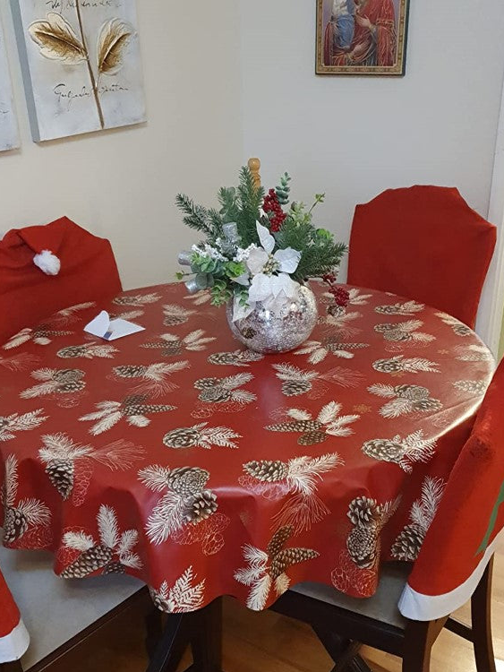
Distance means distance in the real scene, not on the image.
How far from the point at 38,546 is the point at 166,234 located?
5.30 feet

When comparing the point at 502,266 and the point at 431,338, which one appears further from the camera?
the point at 502,266

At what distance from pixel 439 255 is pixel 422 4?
3.02ft

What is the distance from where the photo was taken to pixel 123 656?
1.80 m

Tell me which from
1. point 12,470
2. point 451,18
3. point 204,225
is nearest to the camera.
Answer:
point 12,470

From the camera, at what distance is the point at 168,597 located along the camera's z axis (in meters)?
1.16

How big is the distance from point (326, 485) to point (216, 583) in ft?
0.88

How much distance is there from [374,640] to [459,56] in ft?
6.41

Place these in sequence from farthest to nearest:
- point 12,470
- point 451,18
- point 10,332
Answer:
point 451,18
point 10,332
point 12,470

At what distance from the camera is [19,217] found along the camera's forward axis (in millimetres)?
2124

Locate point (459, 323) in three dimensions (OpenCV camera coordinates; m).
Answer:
(0.53, -0.03, 1.76)

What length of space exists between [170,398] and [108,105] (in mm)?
1292

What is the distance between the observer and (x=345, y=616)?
1.30 m

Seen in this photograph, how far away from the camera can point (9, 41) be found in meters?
1.97

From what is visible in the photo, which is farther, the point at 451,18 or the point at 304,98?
the point at 304,98

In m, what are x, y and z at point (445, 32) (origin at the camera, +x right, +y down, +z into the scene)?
(0.66, -1.04, 2.39)

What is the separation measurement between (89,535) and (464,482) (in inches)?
25.4

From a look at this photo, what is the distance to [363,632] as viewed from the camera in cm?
129

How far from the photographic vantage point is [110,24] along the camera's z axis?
2250mm

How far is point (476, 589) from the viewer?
154 cm

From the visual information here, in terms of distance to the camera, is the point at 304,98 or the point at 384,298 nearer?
the point at 384,298

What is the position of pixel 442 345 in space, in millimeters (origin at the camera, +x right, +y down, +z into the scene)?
(450, 23, 1625)

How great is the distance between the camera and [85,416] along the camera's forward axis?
134 cm
